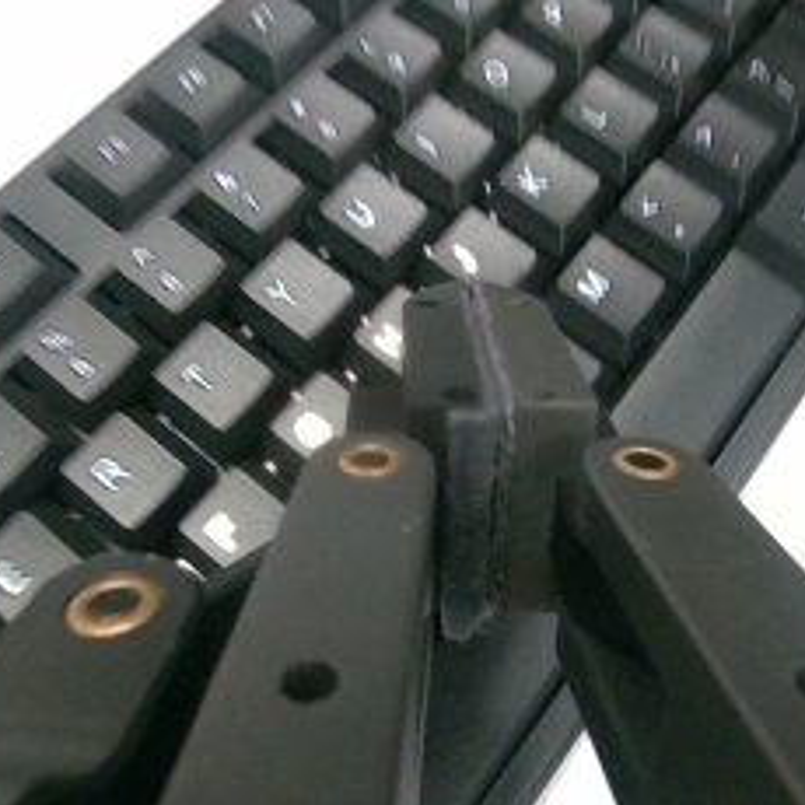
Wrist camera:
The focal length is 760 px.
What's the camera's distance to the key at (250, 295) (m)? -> From where the picture was taken, the key at (250, 295) is about 0.119 m away.
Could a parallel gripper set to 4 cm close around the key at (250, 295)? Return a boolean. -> true
